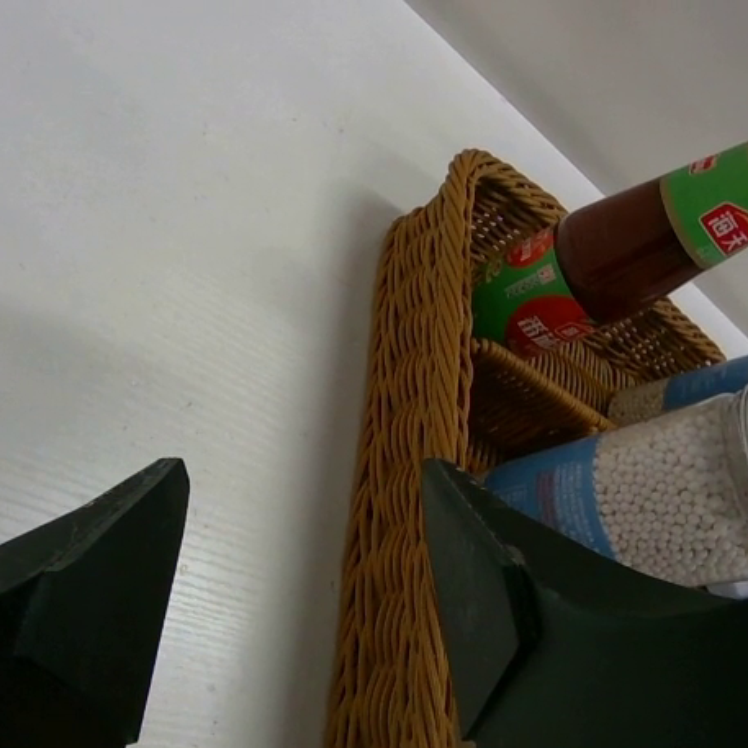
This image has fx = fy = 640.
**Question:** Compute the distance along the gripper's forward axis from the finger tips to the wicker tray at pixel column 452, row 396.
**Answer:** The wicker tray at pixel column 452, row 396: 3 inches.

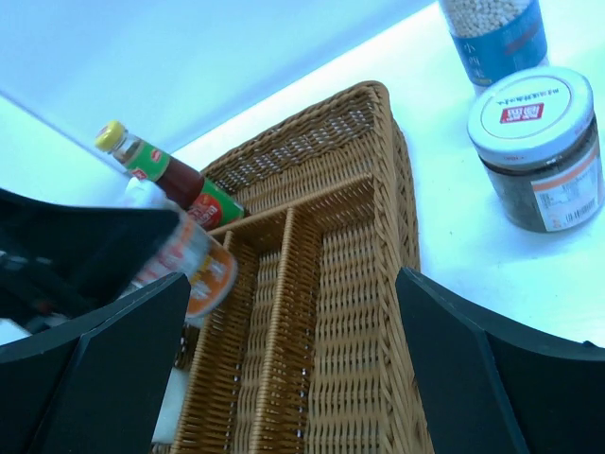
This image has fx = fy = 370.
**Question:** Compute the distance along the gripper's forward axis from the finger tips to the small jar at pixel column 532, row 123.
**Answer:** The small jar at pixel column 532, row 123: 3 inches.

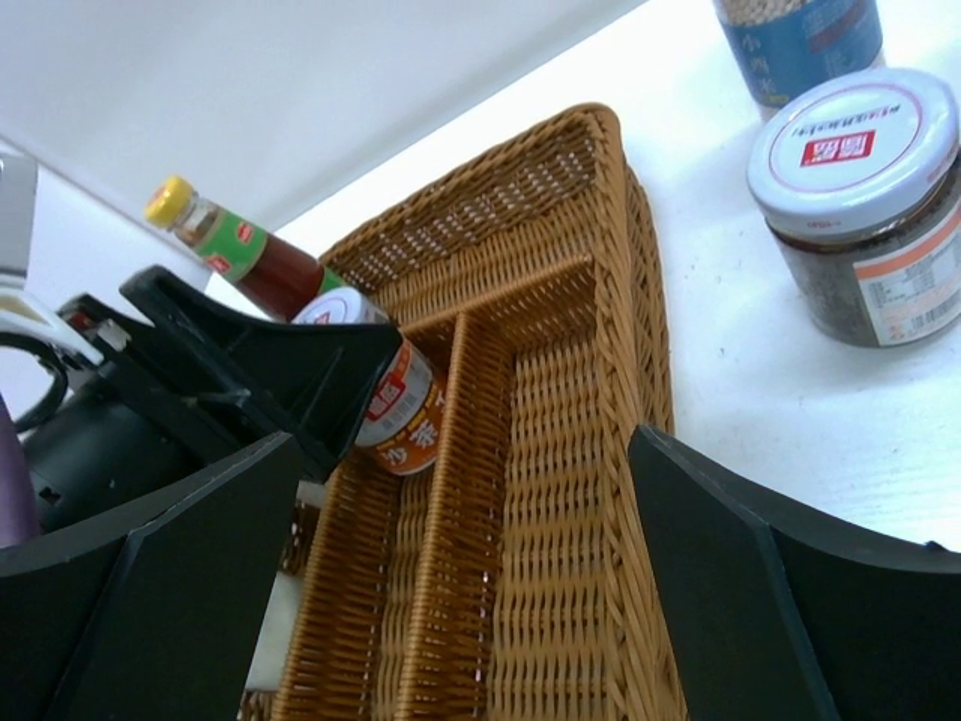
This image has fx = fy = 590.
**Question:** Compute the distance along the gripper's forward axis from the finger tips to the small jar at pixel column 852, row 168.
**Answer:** The small jar at pixel column 852, row 168: 3 inches.

